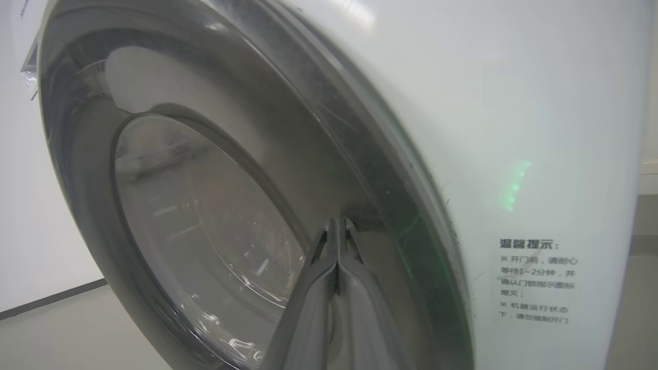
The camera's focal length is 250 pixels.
In this picture, how far from the camera is the point at (566, 333)? I need it in inches.
4.4 inches

Quick one: the point at (526, 255) or the point at (576, 132), which is farther out from the camera?
the point at (526, 255)

How far does the point at (504, 174) lie from the point of view of this shot? I need it in inches.
4.0 inches

